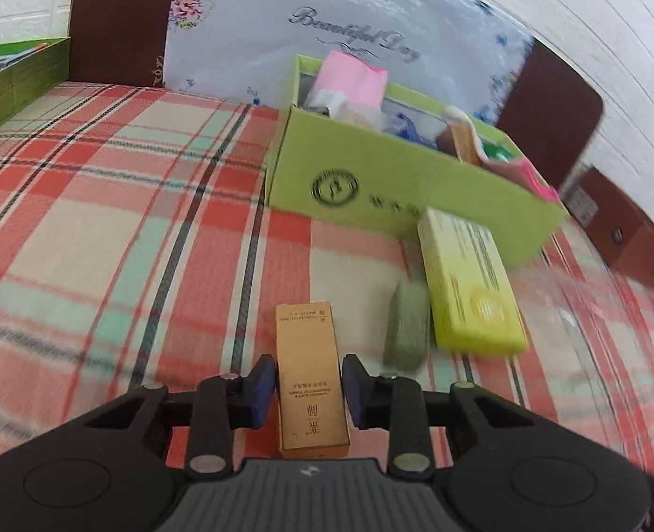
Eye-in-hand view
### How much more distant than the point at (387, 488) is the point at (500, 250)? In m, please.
0.267 metres.

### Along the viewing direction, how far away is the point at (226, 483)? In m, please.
0.052 metres.

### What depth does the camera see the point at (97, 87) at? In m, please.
0.356 metres.

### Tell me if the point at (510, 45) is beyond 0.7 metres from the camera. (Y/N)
N.

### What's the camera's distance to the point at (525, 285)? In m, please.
0.330 metres.

